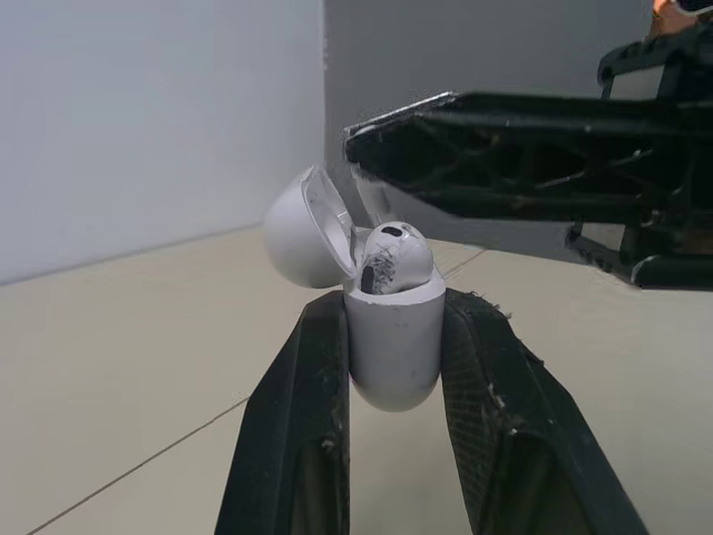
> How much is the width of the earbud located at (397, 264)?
I'd say 1.3 cm.
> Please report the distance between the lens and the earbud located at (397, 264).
Roughly 8.1 cm.
